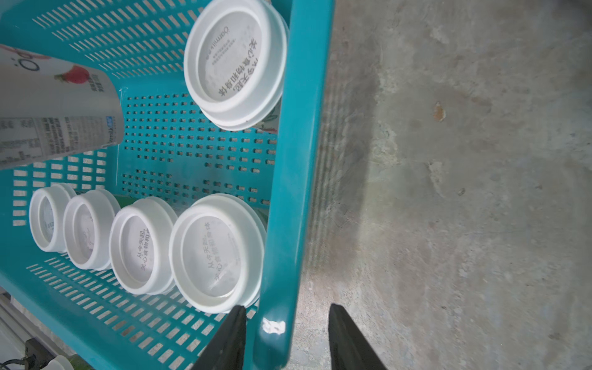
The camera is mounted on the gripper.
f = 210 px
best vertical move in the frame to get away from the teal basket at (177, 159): down
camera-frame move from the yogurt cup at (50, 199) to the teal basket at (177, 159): 0.110 m right, 0.044 m up and 0.041 m forward
